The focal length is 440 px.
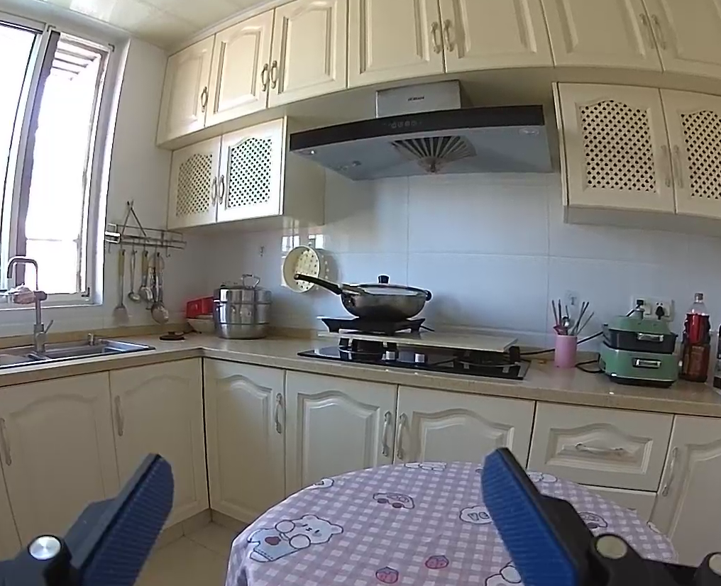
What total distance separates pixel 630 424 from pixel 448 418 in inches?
20.34

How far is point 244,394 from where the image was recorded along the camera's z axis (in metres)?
1.513

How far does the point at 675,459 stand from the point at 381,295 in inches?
42.69

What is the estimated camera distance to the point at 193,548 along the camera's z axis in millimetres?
1390

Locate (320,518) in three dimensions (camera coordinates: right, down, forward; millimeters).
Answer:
(-52, 309, 542)

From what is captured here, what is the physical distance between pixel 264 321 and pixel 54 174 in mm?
1256

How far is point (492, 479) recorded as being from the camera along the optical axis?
4.43 inches

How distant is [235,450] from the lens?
1.541 metres

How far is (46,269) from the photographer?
5.368 ft

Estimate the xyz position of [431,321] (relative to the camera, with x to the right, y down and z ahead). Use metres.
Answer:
(0.291, 0.112, 1.788)

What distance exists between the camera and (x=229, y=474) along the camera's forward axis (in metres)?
1.560

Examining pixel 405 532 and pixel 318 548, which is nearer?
pixel 318 548

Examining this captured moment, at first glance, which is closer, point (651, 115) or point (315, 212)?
point (651, 115)

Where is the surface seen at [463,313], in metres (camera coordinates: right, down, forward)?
(0.413, 0.079, 1.728)

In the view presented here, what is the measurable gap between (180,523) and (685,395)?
1.833 meters

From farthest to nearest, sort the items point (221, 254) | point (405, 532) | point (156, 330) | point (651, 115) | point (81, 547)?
point (221, 254) > point (156, 330) > point (651, 115) > point (405, 532) > point (81, 547)

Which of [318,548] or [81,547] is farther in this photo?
[318,548]

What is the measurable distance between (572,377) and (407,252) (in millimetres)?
884

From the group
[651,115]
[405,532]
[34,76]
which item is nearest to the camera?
[405,532]

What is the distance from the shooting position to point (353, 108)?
1662 mm

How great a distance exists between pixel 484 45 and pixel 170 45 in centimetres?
166.9

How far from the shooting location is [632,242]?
4.698ft

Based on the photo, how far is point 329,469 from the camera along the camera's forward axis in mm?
1355
